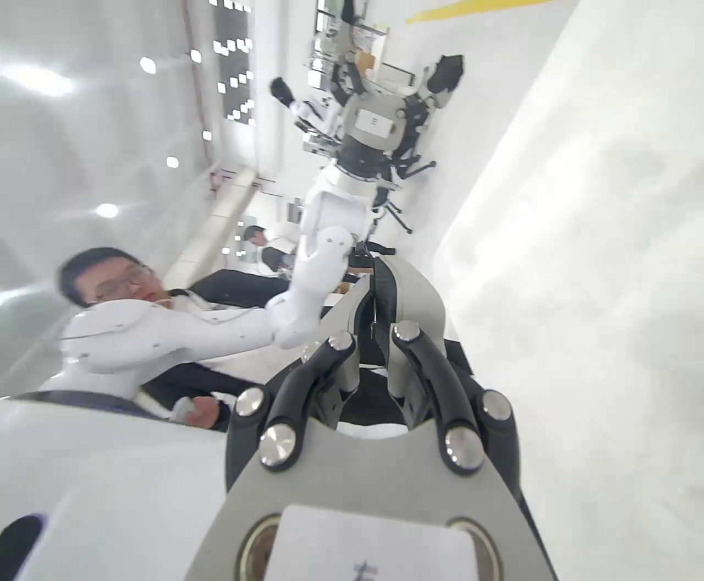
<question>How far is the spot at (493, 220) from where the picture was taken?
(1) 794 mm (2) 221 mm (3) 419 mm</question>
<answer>3</answer>
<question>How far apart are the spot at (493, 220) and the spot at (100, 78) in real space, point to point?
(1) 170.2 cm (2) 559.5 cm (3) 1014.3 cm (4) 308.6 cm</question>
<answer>2</answer>
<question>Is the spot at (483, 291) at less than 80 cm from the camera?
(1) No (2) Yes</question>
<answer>2</answer>
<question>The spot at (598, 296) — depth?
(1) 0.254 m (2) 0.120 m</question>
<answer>1</answer>
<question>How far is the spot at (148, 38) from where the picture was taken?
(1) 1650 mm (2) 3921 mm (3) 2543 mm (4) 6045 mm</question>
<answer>2</answer>
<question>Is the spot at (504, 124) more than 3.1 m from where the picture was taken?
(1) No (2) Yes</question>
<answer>1</answer>
